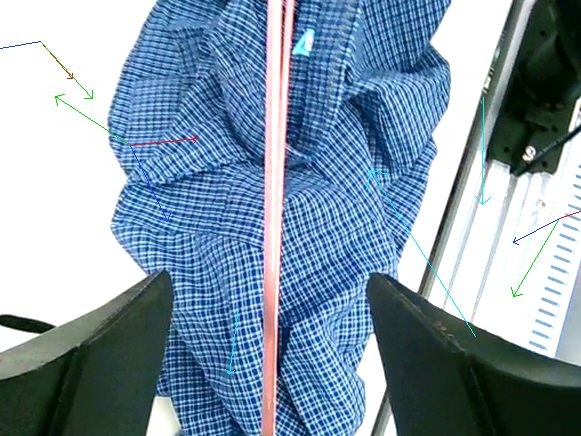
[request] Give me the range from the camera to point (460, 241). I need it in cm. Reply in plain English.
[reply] 44.3 cm from the camera.
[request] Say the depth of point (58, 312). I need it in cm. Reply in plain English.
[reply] Depth: 41.0 cm.
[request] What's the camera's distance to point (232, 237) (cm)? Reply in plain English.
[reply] About 32.3 cm.
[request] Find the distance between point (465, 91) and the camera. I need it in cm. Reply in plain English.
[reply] Close to 47.4 cm.
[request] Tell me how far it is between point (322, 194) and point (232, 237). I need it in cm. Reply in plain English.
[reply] About 7.9 cm apart.
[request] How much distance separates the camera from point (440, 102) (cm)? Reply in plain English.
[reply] 41.4 cm from the camera.
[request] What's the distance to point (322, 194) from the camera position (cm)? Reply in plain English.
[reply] 34.8 cm, roughly.
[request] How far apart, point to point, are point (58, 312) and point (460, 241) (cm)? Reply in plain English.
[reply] About 39.3 cm, straight-line.
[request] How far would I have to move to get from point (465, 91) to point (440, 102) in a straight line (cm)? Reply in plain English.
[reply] Just about 8.0 cm.
